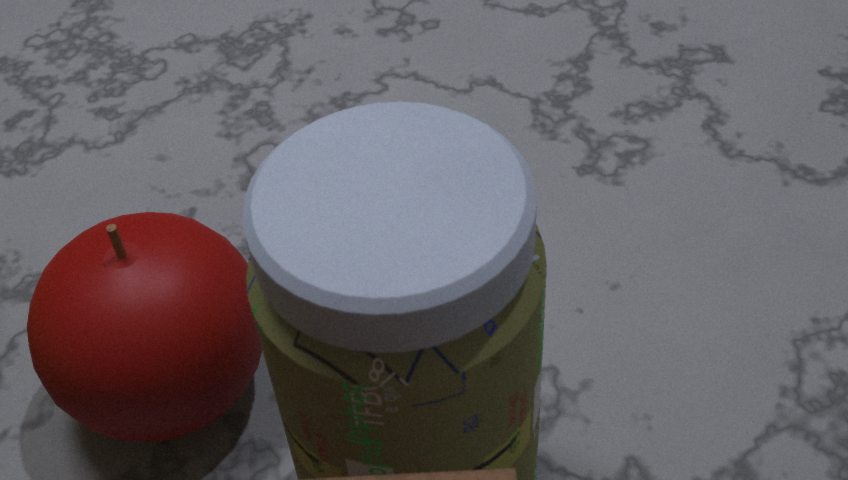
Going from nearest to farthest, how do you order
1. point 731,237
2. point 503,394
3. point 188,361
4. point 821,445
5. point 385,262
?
1. point 385,262
2. point 503,394
3. point 188,361
4. point 821,445
5. point 731,237

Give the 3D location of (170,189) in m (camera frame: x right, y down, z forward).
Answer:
(-0.087, -0.017, 0.365)

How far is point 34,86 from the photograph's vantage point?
1.336 ft

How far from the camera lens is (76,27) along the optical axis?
1.416ft

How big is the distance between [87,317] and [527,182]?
12.2cm

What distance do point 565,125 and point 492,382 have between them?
0.621ft

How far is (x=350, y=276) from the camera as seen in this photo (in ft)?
0.609

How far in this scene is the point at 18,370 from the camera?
1.039 feet

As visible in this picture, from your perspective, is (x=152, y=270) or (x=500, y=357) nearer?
(x=500, y=357)

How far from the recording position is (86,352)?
25.9cm

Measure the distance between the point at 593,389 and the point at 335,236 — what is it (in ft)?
0.438

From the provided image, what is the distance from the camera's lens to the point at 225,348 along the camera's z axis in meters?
0.270

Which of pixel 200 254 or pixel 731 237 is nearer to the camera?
pixel 200 254

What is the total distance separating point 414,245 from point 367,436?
42 millimetres

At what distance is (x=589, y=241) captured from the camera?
0.339m

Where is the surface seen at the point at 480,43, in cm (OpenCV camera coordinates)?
(2.2, -7.5, 41.1)

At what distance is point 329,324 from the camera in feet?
0.615
